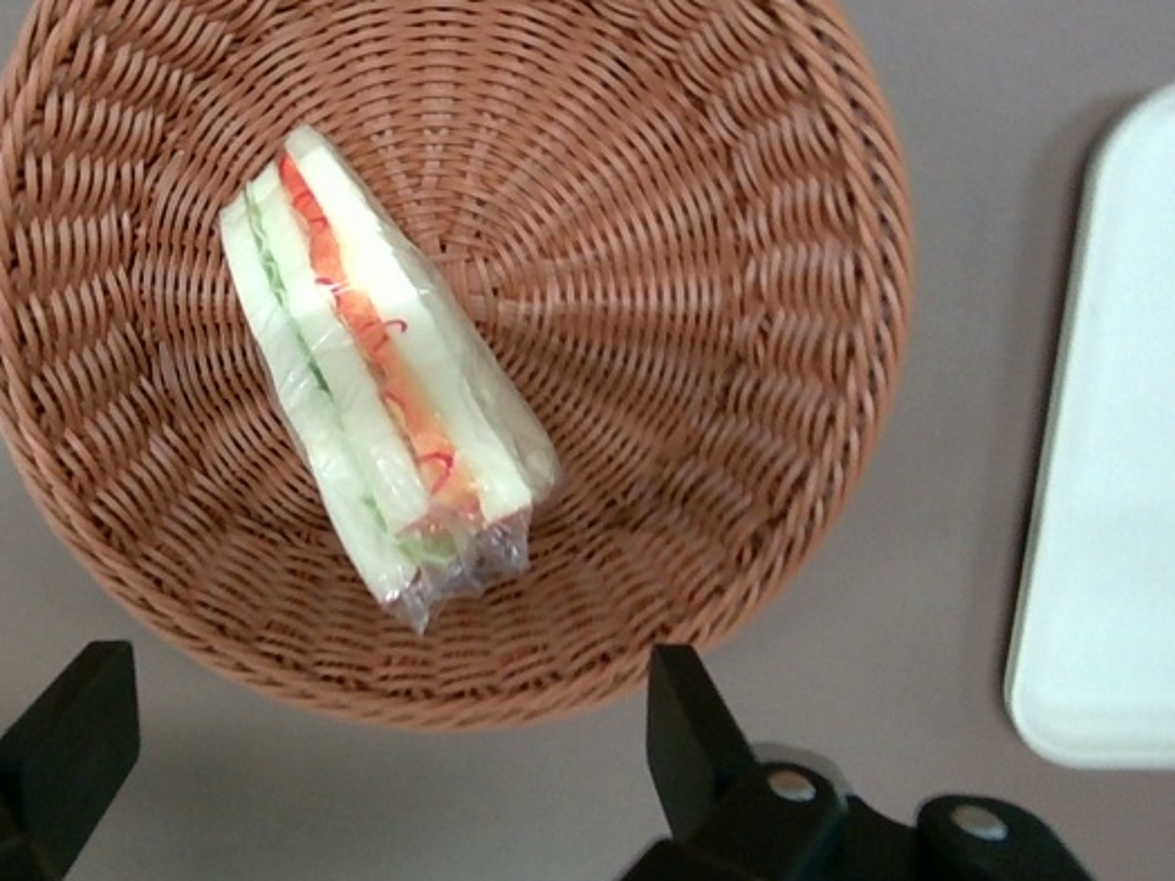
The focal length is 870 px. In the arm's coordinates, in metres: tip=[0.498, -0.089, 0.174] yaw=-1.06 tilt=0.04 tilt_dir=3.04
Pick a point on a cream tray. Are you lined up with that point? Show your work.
Cream tray: pixel (1097, 505)
Spot straight below the gripper: (417, 549)
Error right in the image ≈ 0.258 m
Error up in the image ≈ -0.033 m, after correcting for the viewing angle (in raw pixels, the point is above the landing spot)
Image right, in the arm's axes = (cos(yaw), sin(yaw)) = (cos(-1.06), sin(-1.06)) = (0.489, -0.872)
Image up, in the arm's axes = (-sin(yaw), cos(yaw)) = (0.872, 0.489)
Move = error right × image right + error up × image up = 0.258 × (0.489, -0.872) + (-0.033) × (0.872, 0.489) = (0.097, -0.241) m
Target = tip + move = (0.498, -0.089) + (0.097, -0.241) = (0.595, -0.330) m
Length of the move = √(0.097² + (-0.241)²) = 0.260 m
Lined up (within 0.02 m)? 0.260 ≥ 0.02, so no
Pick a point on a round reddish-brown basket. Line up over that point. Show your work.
Round reddish-brown basket: pixel (705, 167)
Spot straight below the gripper: (417, 549)
Error right in the image ≈ 0.093 m
Error up in the image ≈ 0.097 m
Image right, in the arm's axes = (cos(yaw), sin(yaw)) = (cos(-1.06), sin(-1.06)) = (0.489, -0.872)
Image up, in the arm's axes = (-sin(yaw), cos(yaw)) = (0.872, 0.489)
Move = error right × image right + error up × image up = 0.093 × (0.489, -0.872) + 0.097 × (0.872, 0.489) = (0.130, -0.034) m
Target = tip + move = (0.498, -0.089) + (0.130, -0.034) = (0.628, -0.123) m
Length of the move = √(0.130² + (-0.034)²) = 0.134 m
Lined up before moving (within 0.02 m)? 0.134 ≥ 0.02, so no
